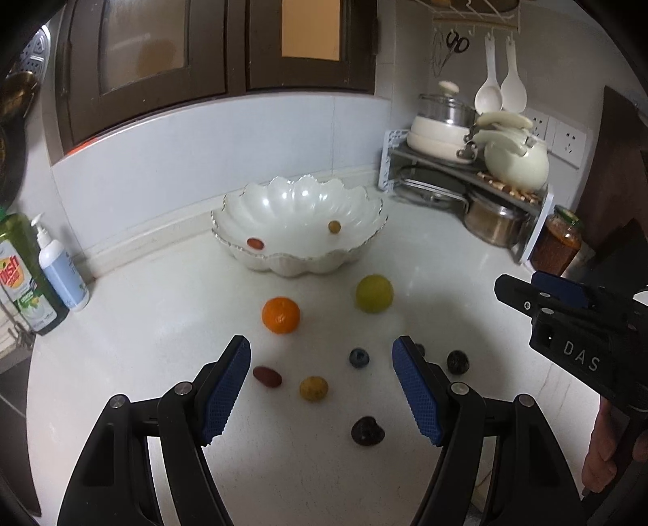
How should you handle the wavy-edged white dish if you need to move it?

Gently and level, avoiding knocks to the rim.

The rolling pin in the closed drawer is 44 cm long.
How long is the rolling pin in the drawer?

44 cm

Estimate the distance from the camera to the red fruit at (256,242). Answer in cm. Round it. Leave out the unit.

40

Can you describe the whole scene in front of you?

A white kitchen counter has a scalloped white bowl near the wall, with several small fruit-like items in and in front of it. Bottles stand on the left, and a small rack with pots and a jar is on the right beneath hanging utensils. Two dark gripper jaws with blue pads reach in from the bottom, and another black gripper-like device is held by a hand on the right.

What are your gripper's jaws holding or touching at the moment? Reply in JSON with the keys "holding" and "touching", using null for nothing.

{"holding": null, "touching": null}

